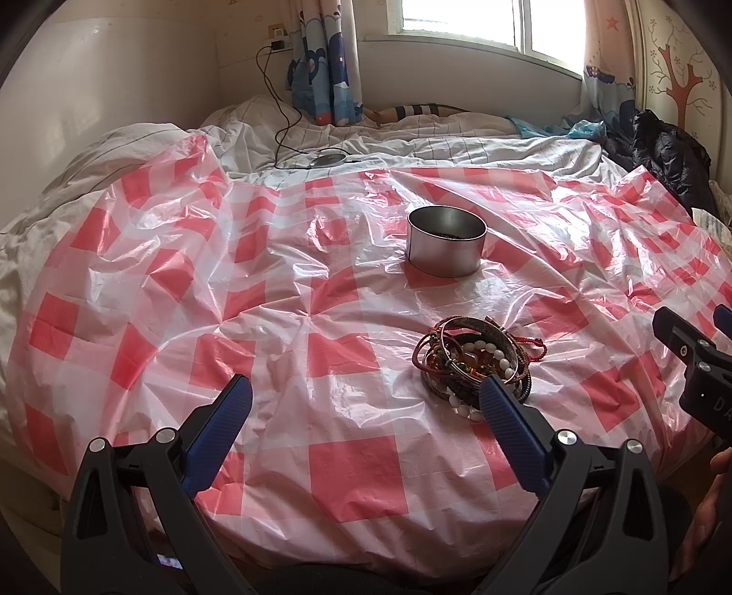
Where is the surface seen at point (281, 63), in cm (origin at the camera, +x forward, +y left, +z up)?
(82.4, 33.9, 96.1)

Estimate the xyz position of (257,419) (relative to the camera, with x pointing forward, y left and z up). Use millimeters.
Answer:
(183, 78, -90)

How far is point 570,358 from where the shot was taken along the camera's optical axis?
201mm

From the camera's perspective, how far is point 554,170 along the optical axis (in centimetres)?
64.8

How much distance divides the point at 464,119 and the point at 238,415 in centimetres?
117.9

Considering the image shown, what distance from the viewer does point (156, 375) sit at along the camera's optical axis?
0.178 meters

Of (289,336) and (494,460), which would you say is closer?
(494,460)

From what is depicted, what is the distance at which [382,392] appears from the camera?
192 millimetres

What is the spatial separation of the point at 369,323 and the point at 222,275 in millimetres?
201

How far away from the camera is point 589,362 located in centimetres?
18.9

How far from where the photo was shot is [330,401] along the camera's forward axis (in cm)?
18.5

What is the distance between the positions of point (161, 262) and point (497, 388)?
1.011 feet

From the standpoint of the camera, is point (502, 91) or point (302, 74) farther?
point (502, 91)

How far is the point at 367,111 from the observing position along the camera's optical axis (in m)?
0.933

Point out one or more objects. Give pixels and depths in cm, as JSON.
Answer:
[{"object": "red-and-white checked plastic sheet", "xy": [320, 292], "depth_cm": 31.3}, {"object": "round metal tin", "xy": [446, 241], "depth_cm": 28.8}]

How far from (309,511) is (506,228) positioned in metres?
0.407

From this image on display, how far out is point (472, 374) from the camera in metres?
0.181

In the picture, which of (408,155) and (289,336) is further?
(408,155)
